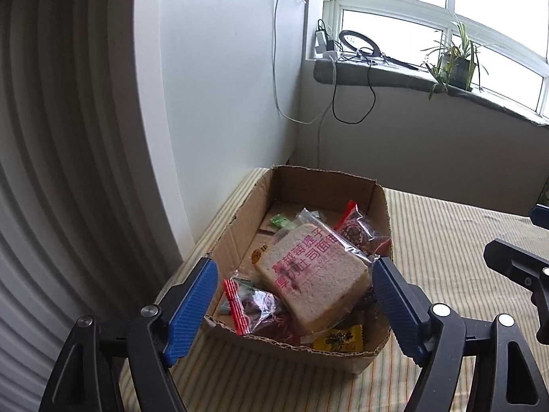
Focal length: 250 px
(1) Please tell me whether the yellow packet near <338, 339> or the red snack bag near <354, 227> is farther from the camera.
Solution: red snack bag
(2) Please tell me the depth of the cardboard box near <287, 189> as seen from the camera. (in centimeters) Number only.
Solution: 39.2
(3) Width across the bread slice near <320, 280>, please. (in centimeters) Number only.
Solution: 7.4
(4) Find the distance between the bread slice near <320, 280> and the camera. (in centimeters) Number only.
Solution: 21.4
